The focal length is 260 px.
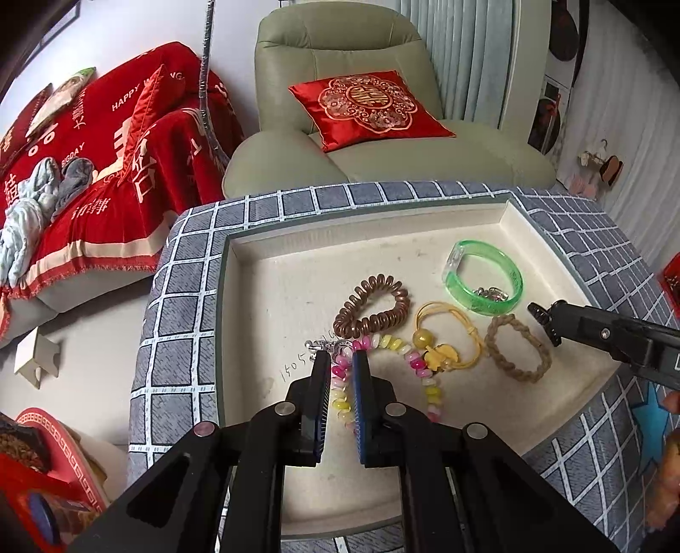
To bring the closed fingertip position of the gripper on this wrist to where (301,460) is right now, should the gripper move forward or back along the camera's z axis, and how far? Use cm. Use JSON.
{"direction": "back", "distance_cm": 6.7}

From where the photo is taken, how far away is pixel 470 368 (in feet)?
0.51

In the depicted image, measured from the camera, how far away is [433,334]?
17.2cm

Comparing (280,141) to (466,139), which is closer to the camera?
(280,141)

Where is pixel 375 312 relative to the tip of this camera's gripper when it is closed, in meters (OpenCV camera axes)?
(0.023, -0.020, 0.055)

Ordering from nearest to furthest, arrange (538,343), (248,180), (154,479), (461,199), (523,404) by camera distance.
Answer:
(154,479) → (523,404) → (538,343) → (461,199) → (248,180)

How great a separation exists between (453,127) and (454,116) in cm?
33.1

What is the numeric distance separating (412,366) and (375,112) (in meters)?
0.73

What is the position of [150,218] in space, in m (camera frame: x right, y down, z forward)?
(-0.500, -0.189, 0.526)

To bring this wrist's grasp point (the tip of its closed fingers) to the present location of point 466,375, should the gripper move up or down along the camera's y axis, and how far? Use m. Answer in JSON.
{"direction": "down", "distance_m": 0.021}

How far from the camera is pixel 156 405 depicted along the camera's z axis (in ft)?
0.45

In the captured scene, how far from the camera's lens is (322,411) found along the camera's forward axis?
8.0 centimetres

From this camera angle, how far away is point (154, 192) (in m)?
0.51

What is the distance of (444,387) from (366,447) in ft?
0.34

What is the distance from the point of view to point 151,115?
493 millimetres

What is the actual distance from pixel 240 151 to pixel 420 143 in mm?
467

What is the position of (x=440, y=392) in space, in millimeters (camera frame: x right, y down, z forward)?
(60, 63, 146)

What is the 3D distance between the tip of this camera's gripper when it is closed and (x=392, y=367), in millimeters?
45

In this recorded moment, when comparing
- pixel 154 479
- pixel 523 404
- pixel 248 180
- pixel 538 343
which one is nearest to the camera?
pixel 154 479

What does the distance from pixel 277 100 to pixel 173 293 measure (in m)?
0.88

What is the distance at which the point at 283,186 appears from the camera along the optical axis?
439mm

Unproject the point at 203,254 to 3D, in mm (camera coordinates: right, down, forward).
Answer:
(-137, -36, 229)

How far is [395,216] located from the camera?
8.78 inches

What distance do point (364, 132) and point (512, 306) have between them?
62.3 cm

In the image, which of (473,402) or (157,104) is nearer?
(473,402)

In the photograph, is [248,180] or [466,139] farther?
[466,139]

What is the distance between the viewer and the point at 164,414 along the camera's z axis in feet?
0.44
